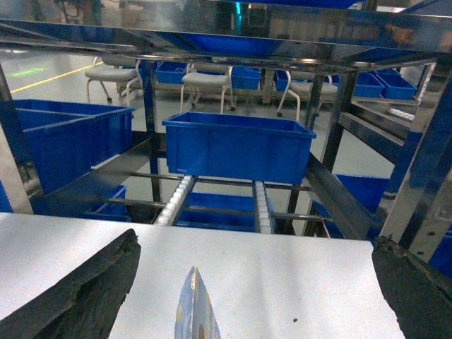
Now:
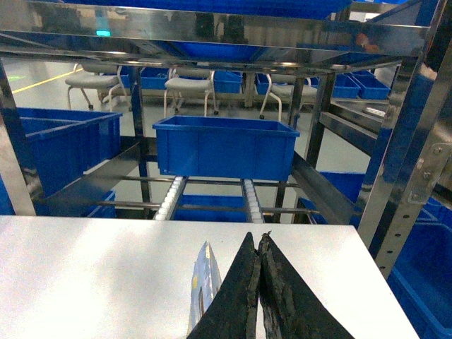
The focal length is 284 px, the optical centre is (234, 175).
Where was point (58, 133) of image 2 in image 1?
[63, 128]
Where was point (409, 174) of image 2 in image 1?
[439, 186]
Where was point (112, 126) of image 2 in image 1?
[124, 121]
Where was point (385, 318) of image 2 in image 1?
out of view
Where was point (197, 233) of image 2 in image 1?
[197, 242]
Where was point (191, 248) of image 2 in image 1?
[190, 259]
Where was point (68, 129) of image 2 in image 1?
[75, 124]
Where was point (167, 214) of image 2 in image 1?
[171, 216]
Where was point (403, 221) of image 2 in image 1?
[428, 238]
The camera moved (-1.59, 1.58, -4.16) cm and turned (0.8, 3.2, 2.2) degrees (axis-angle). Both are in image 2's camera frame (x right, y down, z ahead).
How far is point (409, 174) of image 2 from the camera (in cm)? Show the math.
Same point in image 1: (439, 186)
Lens distortion: small
With the camera's turn undone = (439, 186) rotated by (-0.8, -3.2, -2.2) degrees = (416, 182)
Shift in y = 182 - 174 = 8 px, too small to triangulate
Depth ≈ 52.1 cm
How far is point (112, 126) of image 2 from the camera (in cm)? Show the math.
Same point in image 1: (124, 121)
Lens distortion: small
With the camera's turn undone = (124, 121) rotated by (-0.8, -3.2, -2.2) degrees = (104, 129)
Shift in x = 104 - 112 = -8 px, too small to triangulate
Depth ≈ 111.5 cm
